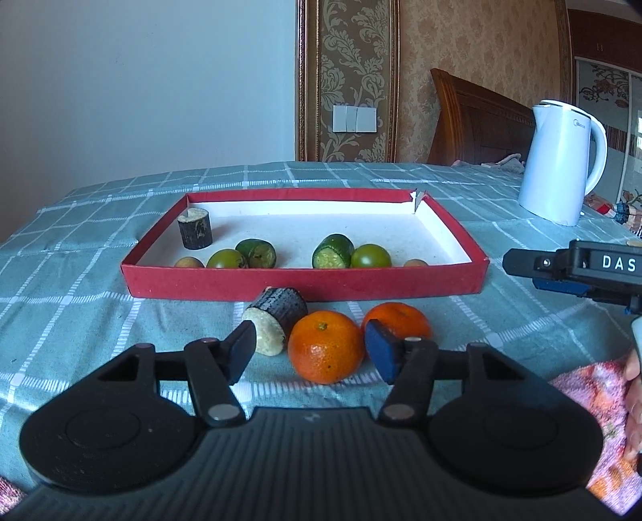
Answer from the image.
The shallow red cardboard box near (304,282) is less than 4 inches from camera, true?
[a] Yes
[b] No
b
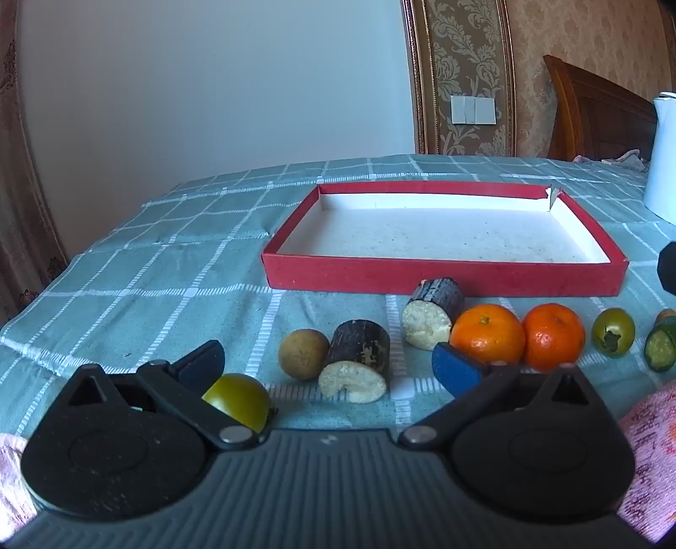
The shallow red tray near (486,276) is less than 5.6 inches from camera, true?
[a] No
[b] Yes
a
